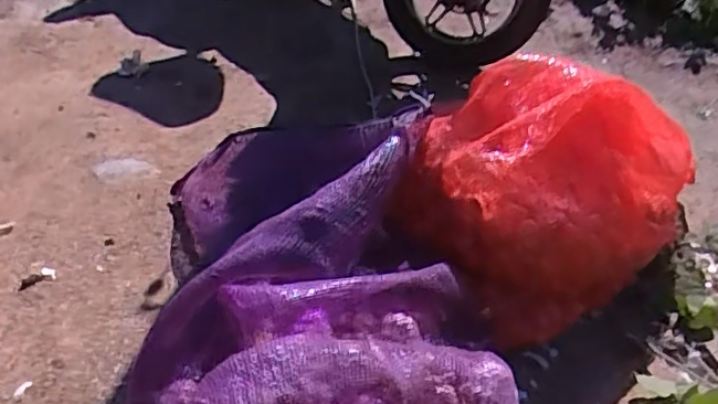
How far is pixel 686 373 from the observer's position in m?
0.843

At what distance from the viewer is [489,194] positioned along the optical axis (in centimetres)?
85.2

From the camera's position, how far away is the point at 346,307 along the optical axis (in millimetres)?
739

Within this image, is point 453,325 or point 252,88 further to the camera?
point 252,88

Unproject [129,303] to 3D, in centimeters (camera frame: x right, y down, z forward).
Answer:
(-30.8, 13.6, 89.5)

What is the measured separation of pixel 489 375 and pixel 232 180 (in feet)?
1.796

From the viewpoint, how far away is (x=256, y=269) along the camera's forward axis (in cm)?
72.9

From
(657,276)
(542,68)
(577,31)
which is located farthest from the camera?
(577,31)

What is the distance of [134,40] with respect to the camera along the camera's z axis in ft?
5.233

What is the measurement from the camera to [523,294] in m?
0.874

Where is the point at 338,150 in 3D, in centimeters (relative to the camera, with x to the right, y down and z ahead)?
(-3.1, -7.7, 100.1)

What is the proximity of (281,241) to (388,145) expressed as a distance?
185 millimetres

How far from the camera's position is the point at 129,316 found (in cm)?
86.4

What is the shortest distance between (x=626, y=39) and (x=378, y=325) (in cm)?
125.1

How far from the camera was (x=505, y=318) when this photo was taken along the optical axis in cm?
88.4

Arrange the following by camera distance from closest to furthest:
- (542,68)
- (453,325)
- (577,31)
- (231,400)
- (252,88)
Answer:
1. (231,400)
2. (453,325)
3. (542,68)
4. (252,88)
5. (577,31)

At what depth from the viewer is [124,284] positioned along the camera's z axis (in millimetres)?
924

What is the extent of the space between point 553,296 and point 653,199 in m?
0.214

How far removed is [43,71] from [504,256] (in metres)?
1.092

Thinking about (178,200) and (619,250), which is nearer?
(619,250)

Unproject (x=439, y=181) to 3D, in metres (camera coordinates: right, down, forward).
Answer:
(0.101, -0.026, 0.845)

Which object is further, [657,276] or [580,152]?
[657,276]

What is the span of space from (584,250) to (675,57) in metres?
0.978
